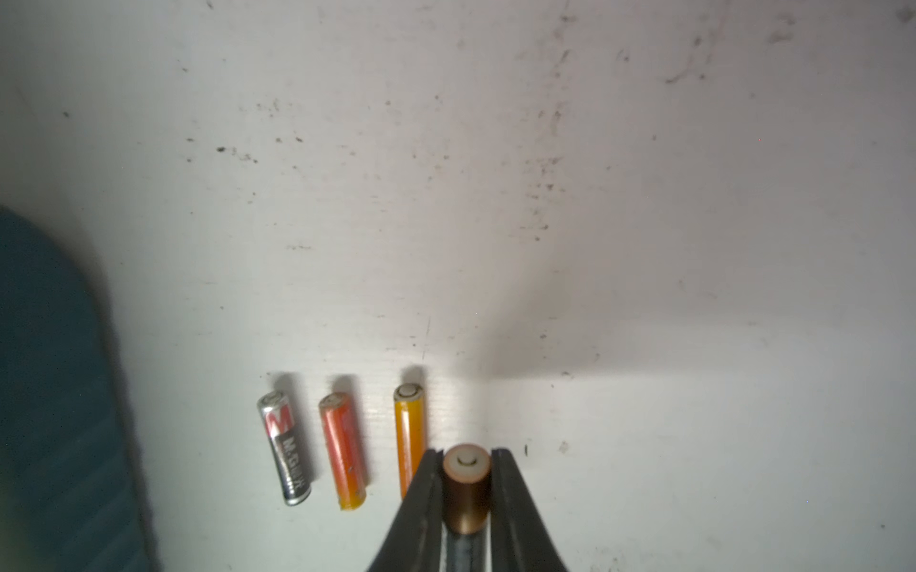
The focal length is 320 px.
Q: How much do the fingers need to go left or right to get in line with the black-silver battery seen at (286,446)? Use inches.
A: 2.5 in to the left
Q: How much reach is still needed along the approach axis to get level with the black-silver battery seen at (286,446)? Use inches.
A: 0.7 in
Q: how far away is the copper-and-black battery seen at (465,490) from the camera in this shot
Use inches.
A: 3.1 in
